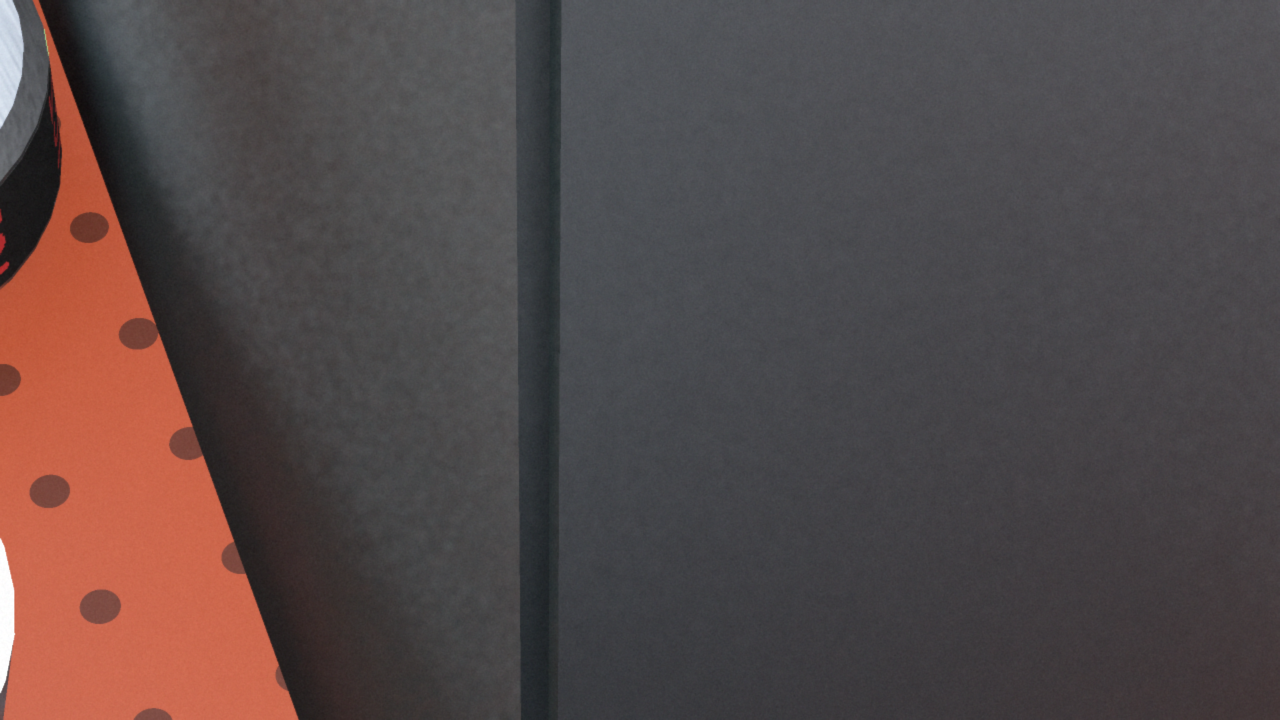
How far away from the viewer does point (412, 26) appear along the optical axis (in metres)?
0.493

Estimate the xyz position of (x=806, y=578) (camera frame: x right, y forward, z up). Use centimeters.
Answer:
(1.9, 53.5, -2.6)

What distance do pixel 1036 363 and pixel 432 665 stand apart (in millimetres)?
119

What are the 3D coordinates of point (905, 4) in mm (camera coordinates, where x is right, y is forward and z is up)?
(26, 453, 35)

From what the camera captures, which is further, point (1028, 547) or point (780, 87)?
point (1028, 547)

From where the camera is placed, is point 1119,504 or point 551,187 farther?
point 1119,504

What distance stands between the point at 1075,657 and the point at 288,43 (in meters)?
0.126

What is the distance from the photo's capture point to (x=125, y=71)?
0.749m

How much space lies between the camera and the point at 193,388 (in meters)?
0.777

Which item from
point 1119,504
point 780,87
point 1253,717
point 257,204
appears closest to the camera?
point 780,87

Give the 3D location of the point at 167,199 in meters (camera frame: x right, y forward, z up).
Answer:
(-0.077, 0.741, 0.026)

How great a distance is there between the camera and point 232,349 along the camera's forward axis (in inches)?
28.06

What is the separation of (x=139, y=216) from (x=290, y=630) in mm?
89

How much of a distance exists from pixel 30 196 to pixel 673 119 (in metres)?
0.361

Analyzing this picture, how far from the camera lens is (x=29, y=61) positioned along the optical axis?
796mm

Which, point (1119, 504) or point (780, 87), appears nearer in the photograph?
point (780, 87)

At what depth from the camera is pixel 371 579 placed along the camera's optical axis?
63.4 cm

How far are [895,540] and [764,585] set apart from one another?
1.6cm

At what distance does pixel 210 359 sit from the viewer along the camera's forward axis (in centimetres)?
74.3

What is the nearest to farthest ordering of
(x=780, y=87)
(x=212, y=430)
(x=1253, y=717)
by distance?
(x=780, y=87)
(x=1253, y=717)
(x=212, y=430)

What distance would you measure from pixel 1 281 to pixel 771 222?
0.351 metres

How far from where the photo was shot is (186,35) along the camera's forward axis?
66.7 cm

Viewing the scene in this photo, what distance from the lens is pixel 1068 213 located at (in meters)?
0.493
